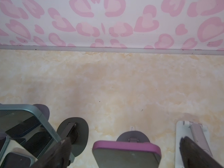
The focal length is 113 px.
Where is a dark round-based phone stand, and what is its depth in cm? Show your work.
Pixel: (131, 136)
Endpoints: (119, 135), (146, 137)
Apparent span = sqrt((146 - 119)^2 + (137 - 135)^2) = 27 px
Physical span ≈ 6.3 cm
Depth = focal length * physical span / apparent span = 113 * 6.3 / 27 = 26.4 cm
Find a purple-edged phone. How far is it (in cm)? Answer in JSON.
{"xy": [128, 158], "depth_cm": 11.5}
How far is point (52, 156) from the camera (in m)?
0.074
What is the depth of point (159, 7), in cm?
27.8
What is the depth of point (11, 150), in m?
0.271
